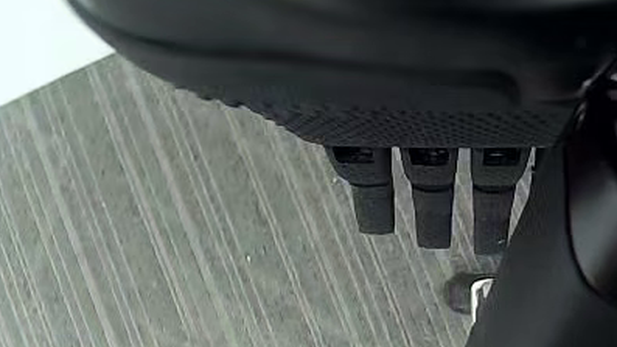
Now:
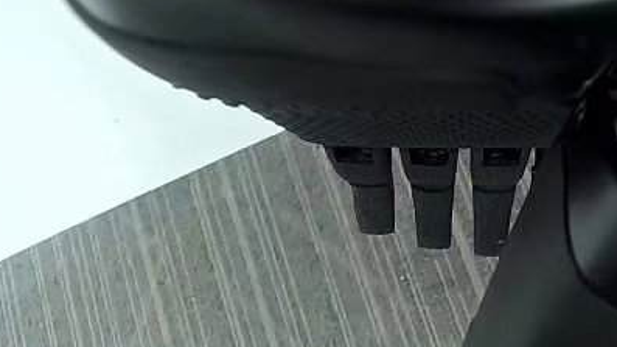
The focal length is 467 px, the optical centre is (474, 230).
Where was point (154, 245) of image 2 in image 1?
[53, 146]
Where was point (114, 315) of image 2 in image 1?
[13, 224]
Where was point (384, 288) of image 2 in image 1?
[317, 191]
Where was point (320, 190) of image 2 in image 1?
hidden
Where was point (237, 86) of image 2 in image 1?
on the gripper
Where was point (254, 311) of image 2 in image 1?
[173, 217]
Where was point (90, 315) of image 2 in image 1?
out of view
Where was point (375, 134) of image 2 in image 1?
on the gripper
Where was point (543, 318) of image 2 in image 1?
on the gripper
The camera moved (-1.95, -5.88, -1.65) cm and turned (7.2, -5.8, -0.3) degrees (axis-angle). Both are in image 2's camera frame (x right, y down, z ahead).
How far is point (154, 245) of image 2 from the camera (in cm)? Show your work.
Same point in image 1: (53, 146)
Lens distortion: small
Without the rotation = (53, 146) rotated by (-7.2, 5.8, 0.3) degrees = (137, 208)
Parallax in y = 208 - 245 = -37 px
Pixels from centre = 208 - 230 = -22 px
Depth = (focal length * move down - pixels from centre * move ahead) / parallax = (467 * (-5.88) - (-22) * (-1.65)) / (-37) = (-2745.96 - 36.3) / (-37) = -2782.26 / (-37) = 75.2 cm
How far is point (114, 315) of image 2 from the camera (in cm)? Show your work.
Same point in image 1: (13, 224)
Lens distortion: small
Without the rotation = (13, 224) rotated by (-7.2, 5.8, 0.3) degrees = (96, 279)
Parallax in y = 279 - 315 = -36 px
Pixels from centre = 279 - 230 = 49 px
Depth = (focal length * move down - pixels from centre * move ahead) / parallax = (467 * (-5.88) - 49 * (-1.65)) / (-36) = (-2745.96 - (-80.85)) / (-36) = -2665.11 / (-36) = 74.0 cm
